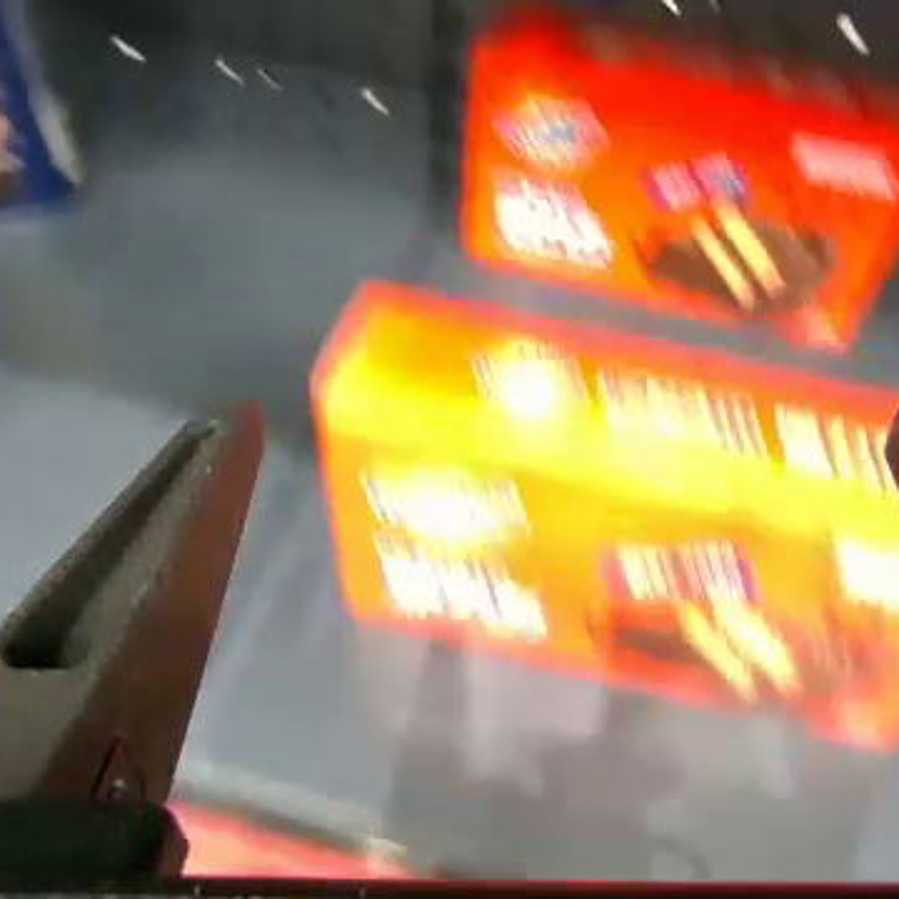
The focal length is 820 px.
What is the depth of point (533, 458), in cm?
19.7
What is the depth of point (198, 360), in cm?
32.7
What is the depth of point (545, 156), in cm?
33.1
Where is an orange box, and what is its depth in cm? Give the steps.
Pixel: (707, 178)
Edges: (659, 306), (722, 51)
Apparent size = sqrt((722 - 659)^2 + (306 - 51)^2) = 263 px
Real size: about 10.5 cm
Distance = focal length * real size / apparent size = 820 * 10.5 / 263 = 32.7 cm
